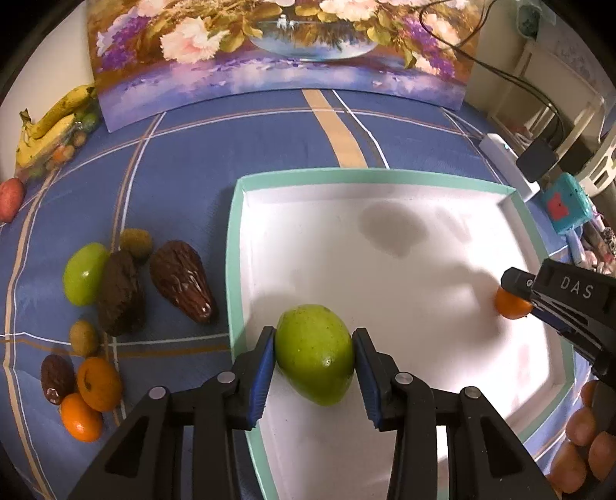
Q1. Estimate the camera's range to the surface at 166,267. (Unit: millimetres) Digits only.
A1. 118

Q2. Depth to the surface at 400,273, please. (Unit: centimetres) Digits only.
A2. 15.8

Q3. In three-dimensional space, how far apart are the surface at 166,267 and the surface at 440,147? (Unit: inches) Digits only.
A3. 12.2

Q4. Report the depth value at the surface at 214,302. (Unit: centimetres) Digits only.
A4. 13.0

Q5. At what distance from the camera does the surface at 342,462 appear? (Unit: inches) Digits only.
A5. 4.2

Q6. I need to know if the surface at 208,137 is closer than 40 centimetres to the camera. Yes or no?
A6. yes

